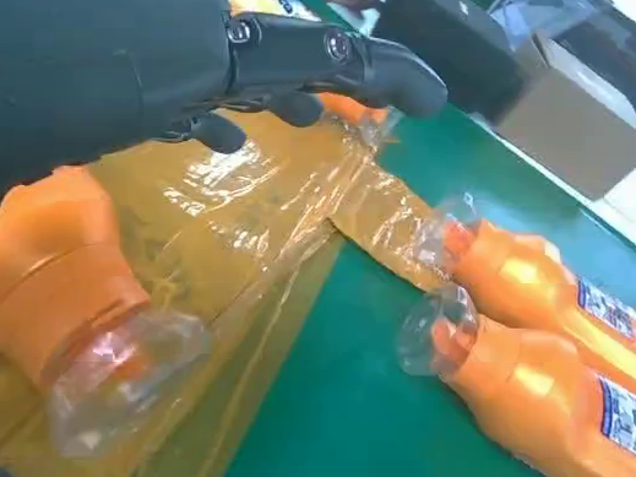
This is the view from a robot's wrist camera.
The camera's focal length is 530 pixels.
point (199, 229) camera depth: 0.317 metres
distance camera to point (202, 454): 0.230 metres
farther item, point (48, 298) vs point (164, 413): Point (164, 413)
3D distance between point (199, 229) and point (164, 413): 0.118 metres
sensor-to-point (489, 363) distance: 0.302 metres
